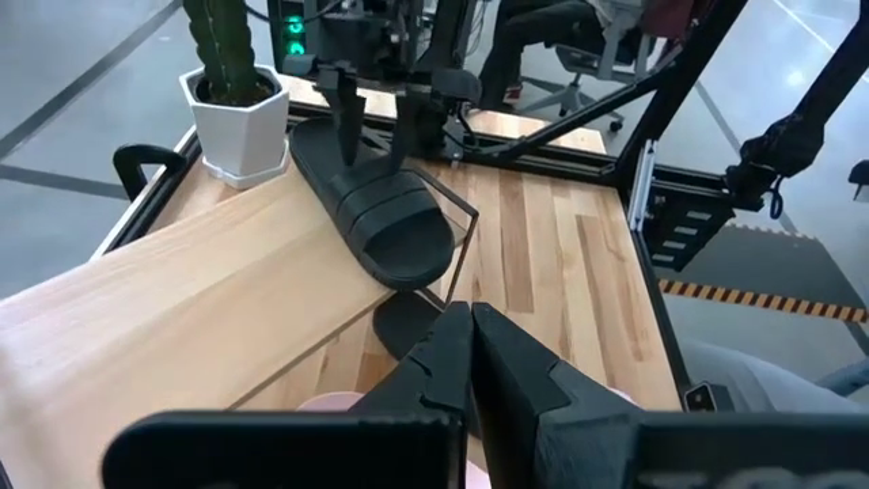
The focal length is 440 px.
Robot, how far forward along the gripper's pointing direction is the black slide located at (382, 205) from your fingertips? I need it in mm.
308 millimetres
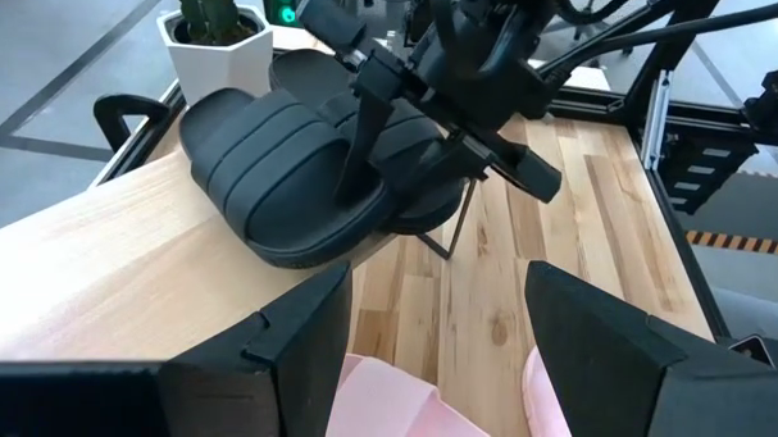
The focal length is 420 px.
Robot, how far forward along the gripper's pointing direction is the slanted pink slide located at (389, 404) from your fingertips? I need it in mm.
177 millimetres
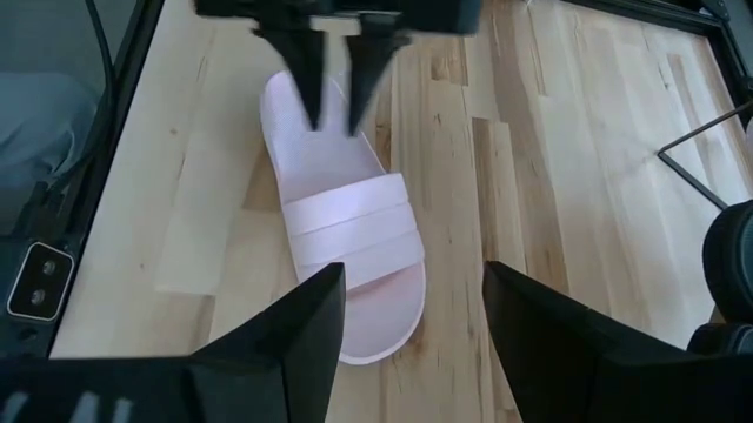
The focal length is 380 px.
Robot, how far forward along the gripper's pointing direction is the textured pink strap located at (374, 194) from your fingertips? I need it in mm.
162 millimetres
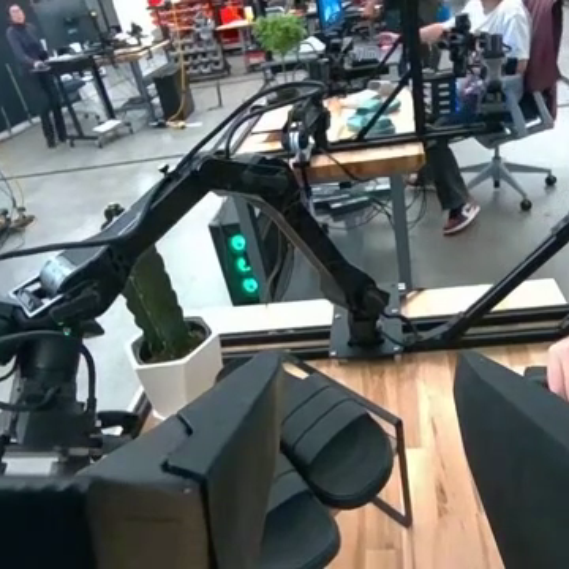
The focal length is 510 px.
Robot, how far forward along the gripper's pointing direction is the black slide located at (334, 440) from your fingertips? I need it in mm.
325 millimetres
